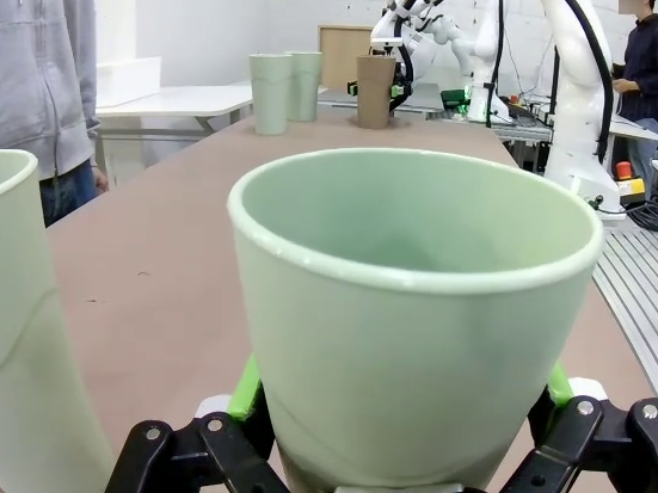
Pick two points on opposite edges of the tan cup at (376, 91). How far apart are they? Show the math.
Real size ≈ 7.0 cm
Endpoints: (358, 91), (389, 91)
Size in the image = 389 − 358 = 31 px
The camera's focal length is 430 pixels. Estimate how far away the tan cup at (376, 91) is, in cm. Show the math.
Distance from the camera = focal length × real size ÷ size in the image = 430 × 7.0 ÷ 31 = 97.1 cm
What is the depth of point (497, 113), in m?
2.00
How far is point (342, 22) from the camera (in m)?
3.43
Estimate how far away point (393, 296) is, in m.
0.06
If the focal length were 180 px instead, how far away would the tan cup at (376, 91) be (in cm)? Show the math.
Distance from the camera = focal length × real size ÷ size in the image = 180 × 7.0 ÷ 31 = 40.6 cm
